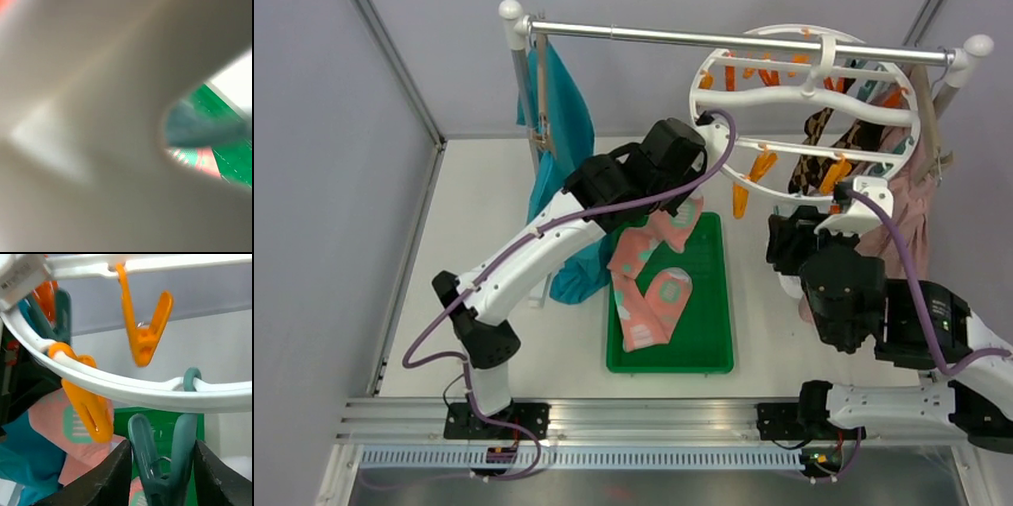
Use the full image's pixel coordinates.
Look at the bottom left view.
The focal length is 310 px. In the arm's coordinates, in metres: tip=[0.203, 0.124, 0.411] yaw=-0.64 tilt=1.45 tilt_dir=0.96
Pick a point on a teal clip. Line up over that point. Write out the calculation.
Teal clip: at (162, 491)
Going straight down, the gripper lands at: (160, 448)
Gap right in the picture ≈ -0.001 m
Gap up in the picture ≈ -0.019 m
Picture right, in the arm's axes = (cos(yaw), sin(yaw)) = (cos(-0.64), sin(-0.64)) = (0.802, -0.597)
Picture up, in the arm's axes = (-sin(yaw), cos(yaw)) = (0.597, 0.802)
Move = gap right × picture right + gap up × picture up = -0.001 × (0.802, -0.597) + (-0.019) × (0.597, 0.802) = (-0.012, -0.015) m
New position = tip + move = (0.203, 0.124) + (-0.012, -0.015) = (0.191, 0.109) m
Distance to move = √((-0.012)² + (-0.015)²) = 0.019 m
Lined up before the move (within 0.02 m)? 0.019 < 0.02, so yes
